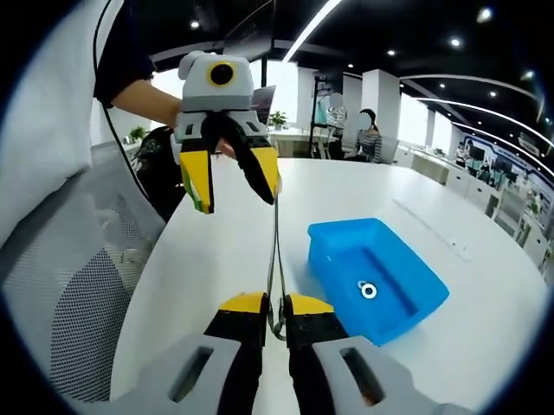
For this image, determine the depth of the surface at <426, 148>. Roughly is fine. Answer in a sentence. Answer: The surface at <426, 148> appears at a camera distance of 387 cm.
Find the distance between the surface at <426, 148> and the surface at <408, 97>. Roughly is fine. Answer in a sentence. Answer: The vector from the surface at <426, 148> to the surface at <408, 97> has a length of 160 cm.
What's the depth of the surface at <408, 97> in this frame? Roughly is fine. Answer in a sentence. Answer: The surface at <408, 97> sits 346 cm from the camera.
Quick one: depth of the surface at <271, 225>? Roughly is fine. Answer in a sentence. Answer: The surface at <271, 225> sits 33 cm from the camera.
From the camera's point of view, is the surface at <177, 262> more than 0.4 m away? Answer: No
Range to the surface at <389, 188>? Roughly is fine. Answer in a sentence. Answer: Seen from the camera, the surface at <389, 188> lies at a depth of 54 cm.
